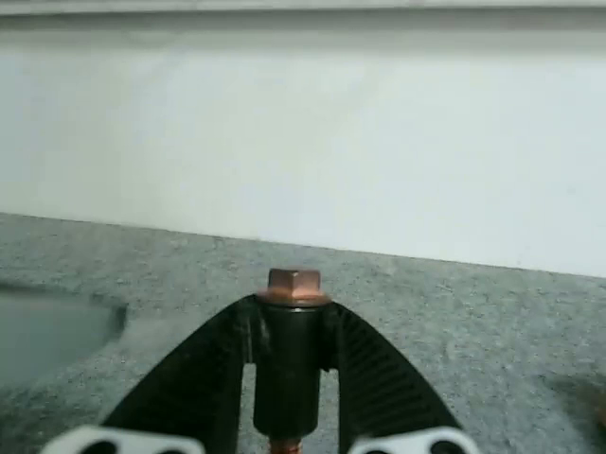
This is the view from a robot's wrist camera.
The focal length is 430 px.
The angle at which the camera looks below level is 24 degrees.
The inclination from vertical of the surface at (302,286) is 34 degrees.
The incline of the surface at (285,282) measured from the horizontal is 52 degrees.
